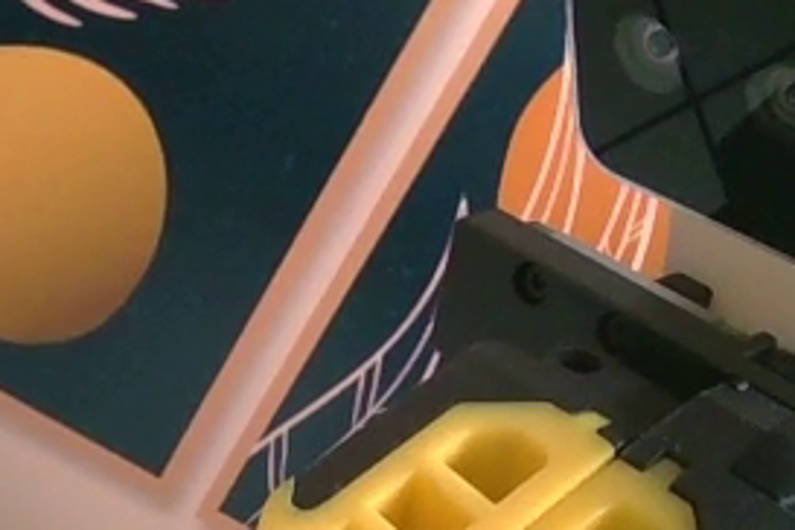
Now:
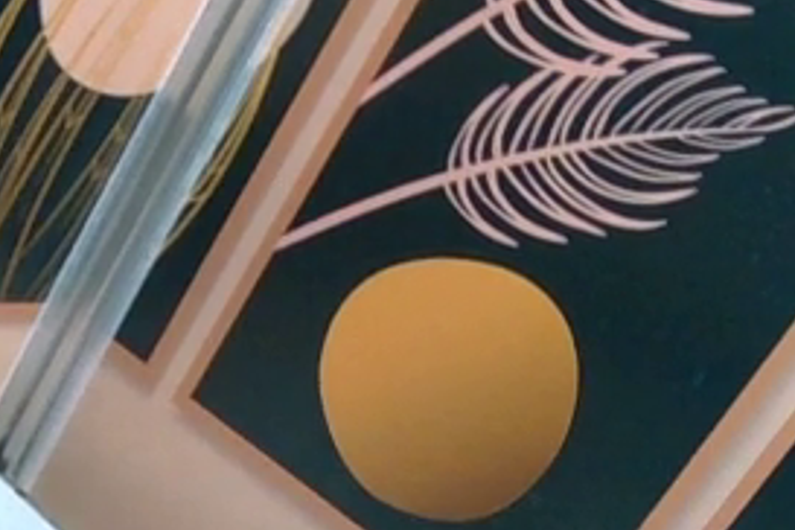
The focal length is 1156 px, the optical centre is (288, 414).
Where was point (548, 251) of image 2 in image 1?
[116, 30]
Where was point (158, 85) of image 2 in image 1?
out of view
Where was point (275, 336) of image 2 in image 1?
out of view
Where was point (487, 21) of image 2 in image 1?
out of view
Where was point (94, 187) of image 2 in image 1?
out of view
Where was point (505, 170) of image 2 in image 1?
out of view
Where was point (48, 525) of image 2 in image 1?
out of view
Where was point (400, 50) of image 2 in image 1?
out of view
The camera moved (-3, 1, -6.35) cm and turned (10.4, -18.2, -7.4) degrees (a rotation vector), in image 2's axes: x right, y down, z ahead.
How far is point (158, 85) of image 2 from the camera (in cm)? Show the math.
Match in image 1: out of view, so can't triangulate
Estimated depth ≈ 78.8 cm
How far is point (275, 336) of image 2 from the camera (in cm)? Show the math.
Match in image 1: out of view, so can't triangulate
Estimated depth ≈ 81.6 cm
